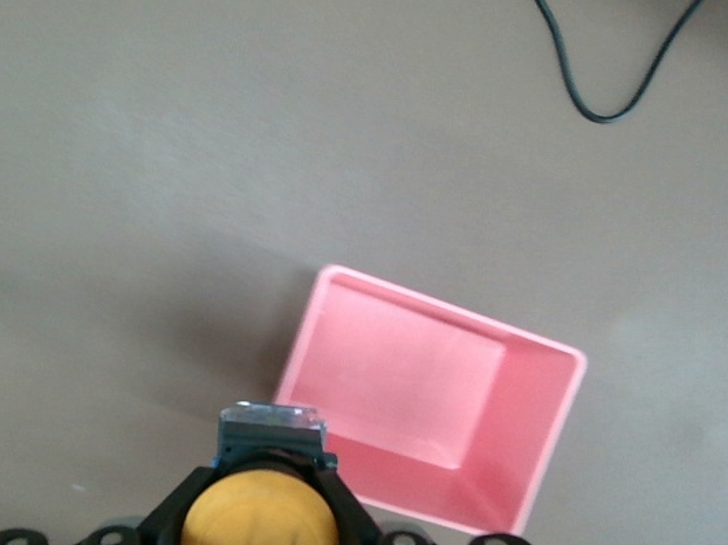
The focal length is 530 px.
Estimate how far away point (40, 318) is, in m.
0.311
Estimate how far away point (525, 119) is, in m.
0.326
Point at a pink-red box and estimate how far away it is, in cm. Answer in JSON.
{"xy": [443, 401], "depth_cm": 33.7}
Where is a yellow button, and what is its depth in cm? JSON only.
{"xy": [261, 534], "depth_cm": 12.2}
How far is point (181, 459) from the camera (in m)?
0.328
